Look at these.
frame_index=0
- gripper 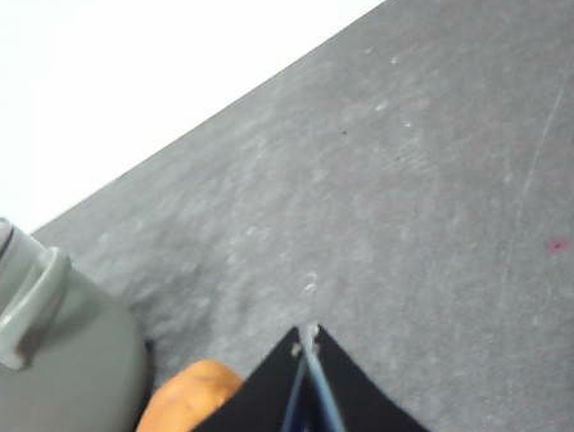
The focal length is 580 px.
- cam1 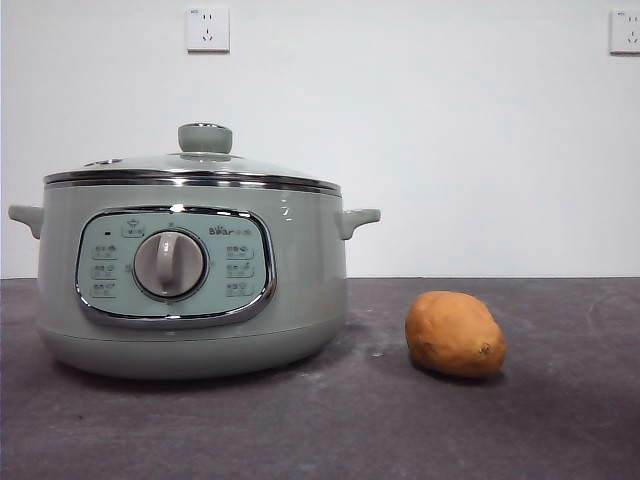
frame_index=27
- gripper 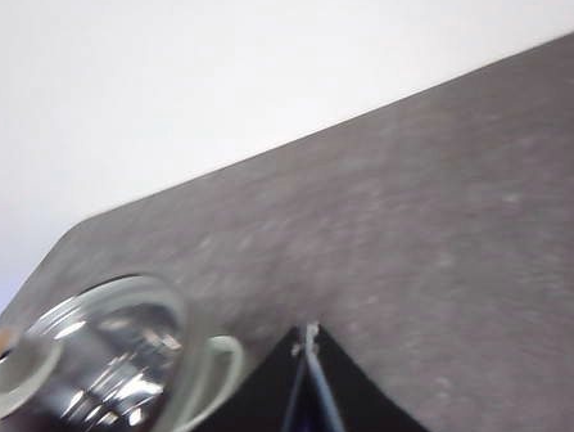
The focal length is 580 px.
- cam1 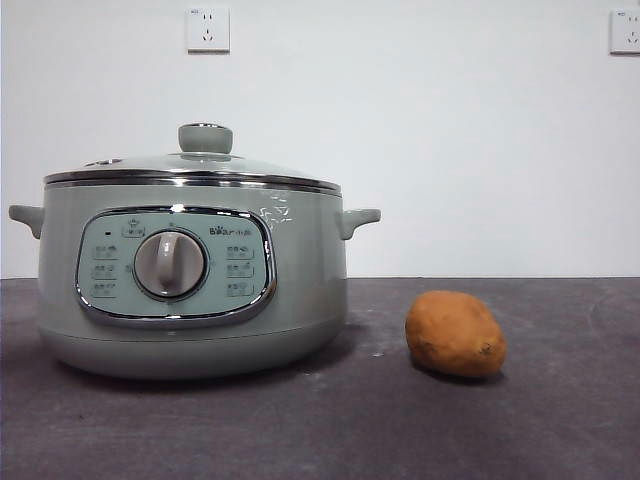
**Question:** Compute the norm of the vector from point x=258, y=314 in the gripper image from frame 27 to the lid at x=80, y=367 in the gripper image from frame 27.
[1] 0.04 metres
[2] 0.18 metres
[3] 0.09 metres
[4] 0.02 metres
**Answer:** 2

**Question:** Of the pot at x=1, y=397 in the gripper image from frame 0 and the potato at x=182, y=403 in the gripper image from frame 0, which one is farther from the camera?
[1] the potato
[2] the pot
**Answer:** 2

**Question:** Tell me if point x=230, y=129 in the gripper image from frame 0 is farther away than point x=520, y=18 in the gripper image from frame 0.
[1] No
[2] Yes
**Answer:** 2

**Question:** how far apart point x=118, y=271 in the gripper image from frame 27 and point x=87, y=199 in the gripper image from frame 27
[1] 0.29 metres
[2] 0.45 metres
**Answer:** 1

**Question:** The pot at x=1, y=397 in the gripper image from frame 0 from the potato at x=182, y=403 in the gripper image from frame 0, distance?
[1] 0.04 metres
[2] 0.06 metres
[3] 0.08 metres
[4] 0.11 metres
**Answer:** 4

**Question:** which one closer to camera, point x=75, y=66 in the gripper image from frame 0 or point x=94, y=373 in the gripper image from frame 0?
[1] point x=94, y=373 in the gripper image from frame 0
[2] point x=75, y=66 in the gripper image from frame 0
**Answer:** 1

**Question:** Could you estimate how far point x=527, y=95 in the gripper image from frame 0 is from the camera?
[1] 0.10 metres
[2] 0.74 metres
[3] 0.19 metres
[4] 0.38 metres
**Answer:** 4

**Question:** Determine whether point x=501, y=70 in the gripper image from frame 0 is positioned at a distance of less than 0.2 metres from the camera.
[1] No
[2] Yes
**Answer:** 1

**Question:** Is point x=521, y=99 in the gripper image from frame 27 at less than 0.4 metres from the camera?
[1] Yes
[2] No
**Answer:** 2

